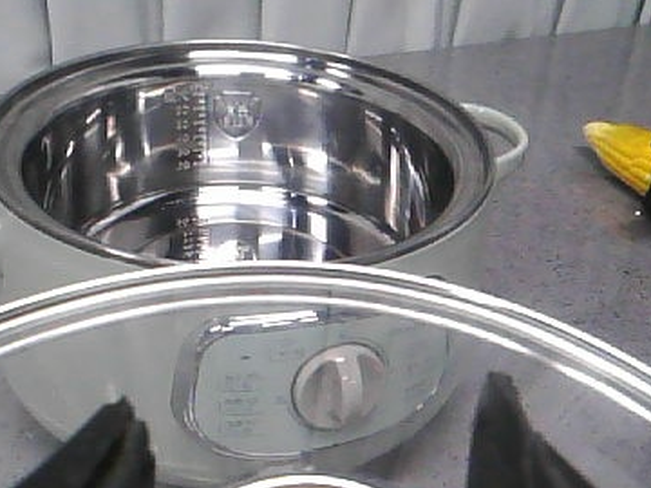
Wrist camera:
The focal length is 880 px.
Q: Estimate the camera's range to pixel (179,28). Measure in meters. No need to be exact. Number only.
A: 0.79
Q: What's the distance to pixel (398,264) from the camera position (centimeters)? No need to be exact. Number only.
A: 35
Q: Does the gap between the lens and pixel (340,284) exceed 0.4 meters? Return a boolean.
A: False
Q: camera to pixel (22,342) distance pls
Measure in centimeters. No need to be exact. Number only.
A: 18
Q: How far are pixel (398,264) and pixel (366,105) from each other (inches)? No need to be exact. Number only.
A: 7
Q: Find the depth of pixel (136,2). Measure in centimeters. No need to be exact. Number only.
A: 76
